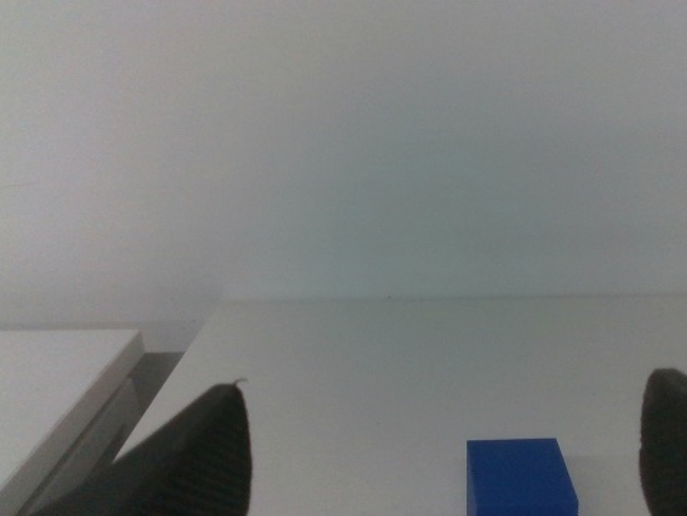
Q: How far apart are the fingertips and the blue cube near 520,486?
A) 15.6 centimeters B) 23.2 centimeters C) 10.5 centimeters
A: B
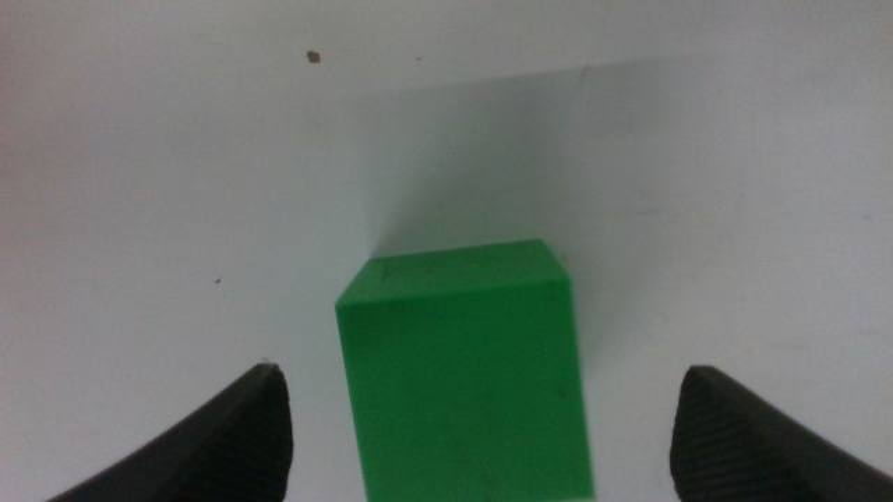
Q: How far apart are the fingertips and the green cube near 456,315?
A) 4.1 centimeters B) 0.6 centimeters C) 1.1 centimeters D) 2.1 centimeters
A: D
